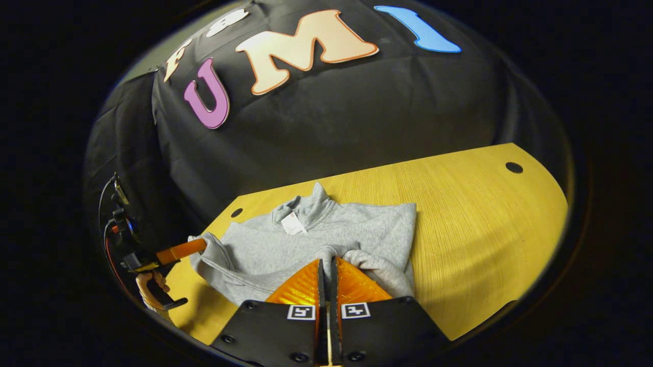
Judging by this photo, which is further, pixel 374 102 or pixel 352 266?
pixel 374 102

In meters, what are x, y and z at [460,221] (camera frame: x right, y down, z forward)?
(0.209, 0.061, 0.186)

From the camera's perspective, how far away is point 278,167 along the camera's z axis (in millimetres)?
528

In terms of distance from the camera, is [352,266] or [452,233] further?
[452,233]

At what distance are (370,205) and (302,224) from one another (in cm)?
14.4

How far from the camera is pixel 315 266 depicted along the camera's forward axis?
12.0cm

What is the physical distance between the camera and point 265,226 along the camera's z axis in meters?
0.371

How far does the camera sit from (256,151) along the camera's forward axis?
0.505 metres

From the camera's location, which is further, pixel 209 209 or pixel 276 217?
pixel 209 209

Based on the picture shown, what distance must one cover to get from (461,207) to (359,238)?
190 mm

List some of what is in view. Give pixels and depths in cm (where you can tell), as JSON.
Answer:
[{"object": "yellow wooden table", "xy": [484, 219]}, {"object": "small paper tag", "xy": [292, 223], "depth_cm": 34.2}, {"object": "soft grey sweatshirt", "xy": [326, 234], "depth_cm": 27.0}]

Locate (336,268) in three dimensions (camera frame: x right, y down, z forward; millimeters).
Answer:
(7, 74, 117)

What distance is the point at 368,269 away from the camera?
0.453 feet

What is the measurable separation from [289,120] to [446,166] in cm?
44.3

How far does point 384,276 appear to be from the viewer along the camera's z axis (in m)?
0.125

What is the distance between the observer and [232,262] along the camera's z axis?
0.888 ft

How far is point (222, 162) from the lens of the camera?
1.865ft

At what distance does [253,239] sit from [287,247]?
0.359 ft
